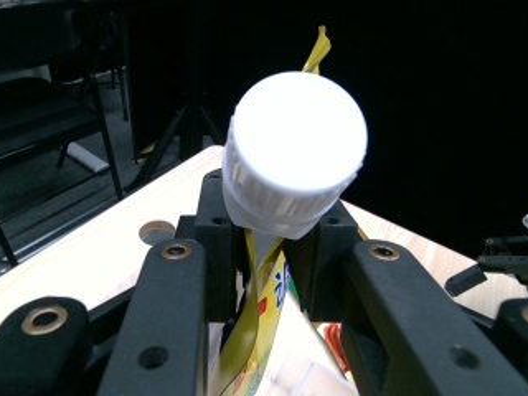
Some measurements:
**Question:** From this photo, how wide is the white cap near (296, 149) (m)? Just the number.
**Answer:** 0.024

